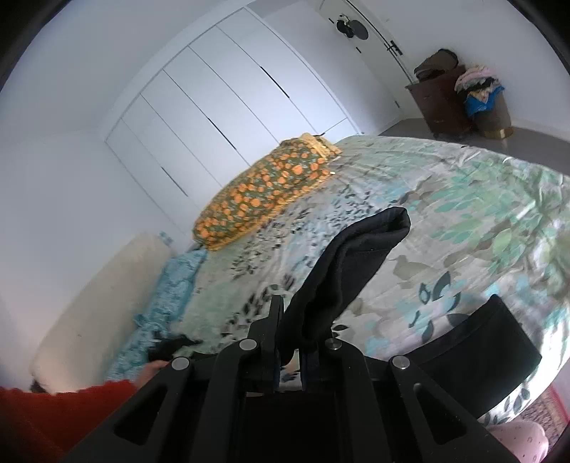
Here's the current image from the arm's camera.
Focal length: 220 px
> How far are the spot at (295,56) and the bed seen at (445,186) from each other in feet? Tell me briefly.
Roughly 7.5 feet in a straight line.
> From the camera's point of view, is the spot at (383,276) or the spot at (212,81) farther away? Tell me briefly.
Looks like the spot at (212,81).
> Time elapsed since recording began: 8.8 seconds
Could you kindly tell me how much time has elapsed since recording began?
8.8 seconds
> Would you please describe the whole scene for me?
This is a tilted, wide-angle view of a bedroom with a bed covered in a leaf-and-flower patterned sheet and an orange patterned pillow. A black gripper is in the foreground with dark clothing around it on the bed. White cabinets and a white door stand in the background, near some containers with fabric in them.
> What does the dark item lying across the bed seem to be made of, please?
Fabric
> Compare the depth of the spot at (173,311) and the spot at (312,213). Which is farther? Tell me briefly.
The spot at (173,311) is the more distant one.
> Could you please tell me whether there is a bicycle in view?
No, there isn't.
